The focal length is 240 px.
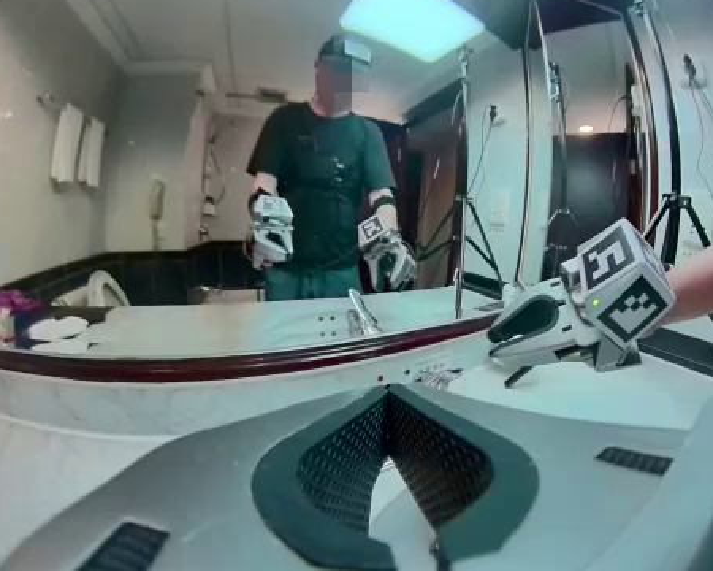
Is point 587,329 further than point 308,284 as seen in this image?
No

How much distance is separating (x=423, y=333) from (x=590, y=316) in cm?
27.4

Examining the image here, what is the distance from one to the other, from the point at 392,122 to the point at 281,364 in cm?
209.5

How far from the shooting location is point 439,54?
633 mm

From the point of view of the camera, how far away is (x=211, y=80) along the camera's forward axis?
1.223 metres

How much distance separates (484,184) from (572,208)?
0.412 metres

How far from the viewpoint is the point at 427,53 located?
0.634m

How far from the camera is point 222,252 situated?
6.679ft

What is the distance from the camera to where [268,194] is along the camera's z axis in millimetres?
754

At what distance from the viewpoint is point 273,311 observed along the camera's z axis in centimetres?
81.7

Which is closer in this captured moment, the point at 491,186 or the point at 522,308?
the point at 522,308

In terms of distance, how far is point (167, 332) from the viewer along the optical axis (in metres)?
0.601

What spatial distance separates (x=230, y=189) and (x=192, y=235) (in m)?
0.543

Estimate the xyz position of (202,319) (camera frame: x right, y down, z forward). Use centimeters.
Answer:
(-49.5, 11.4, 71.1)

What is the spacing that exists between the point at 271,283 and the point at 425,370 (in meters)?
0.682

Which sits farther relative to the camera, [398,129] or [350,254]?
[398,129]

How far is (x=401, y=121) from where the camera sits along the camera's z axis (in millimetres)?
1819

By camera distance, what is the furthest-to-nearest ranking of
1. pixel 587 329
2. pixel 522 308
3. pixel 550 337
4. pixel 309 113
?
pixel 309 113
pixel 522 308
pixel 550 337
pixel 587 329

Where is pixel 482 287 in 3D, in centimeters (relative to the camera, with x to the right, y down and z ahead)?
(57.6, 1.8, 100.6)

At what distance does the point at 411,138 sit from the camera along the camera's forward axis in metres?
1.859

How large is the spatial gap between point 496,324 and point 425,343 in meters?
0.148

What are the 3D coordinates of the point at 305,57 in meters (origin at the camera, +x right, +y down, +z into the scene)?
(-0.415, -1.586, 1.264)

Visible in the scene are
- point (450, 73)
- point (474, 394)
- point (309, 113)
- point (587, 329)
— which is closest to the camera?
point (587, 329)
